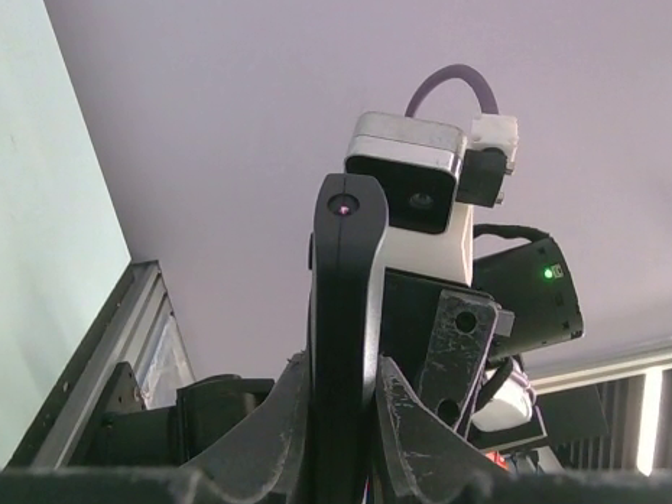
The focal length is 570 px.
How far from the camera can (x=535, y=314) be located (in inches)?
10.87

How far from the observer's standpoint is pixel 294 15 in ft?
2.101

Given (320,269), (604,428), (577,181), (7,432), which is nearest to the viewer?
(320,269)

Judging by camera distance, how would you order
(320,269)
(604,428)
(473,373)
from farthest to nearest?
(604,428) → (473,373) → (320,269)

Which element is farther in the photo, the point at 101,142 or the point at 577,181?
the point at 577,181

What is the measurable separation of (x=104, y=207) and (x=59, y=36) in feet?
0.634

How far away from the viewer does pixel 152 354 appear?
2.176ft

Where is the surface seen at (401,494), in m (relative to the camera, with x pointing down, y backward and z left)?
(0.027, -0.062, -0.007)

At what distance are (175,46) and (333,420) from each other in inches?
24.62

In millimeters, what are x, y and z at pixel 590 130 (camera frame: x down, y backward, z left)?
(-155, -718, -326)

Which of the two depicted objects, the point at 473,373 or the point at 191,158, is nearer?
the point at 473,373

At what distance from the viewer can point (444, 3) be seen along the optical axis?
0.645 meters

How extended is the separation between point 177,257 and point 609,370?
687 mm

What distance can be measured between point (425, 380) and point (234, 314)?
2.019ft

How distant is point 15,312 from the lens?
402 mm

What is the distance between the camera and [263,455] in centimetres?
8.2

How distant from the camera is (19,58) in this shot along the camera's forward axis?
1.584ft

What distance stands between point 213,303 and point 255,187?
18.0cm

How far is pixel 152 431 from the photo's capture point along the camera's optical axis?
46.5cm

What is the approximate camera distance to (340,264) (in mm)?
92

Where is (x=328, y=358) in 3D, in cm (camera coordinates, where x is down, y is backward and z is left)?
(1.9, -9.8, 0.1)

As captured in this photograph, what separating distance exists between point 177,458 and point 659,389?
315.0cm
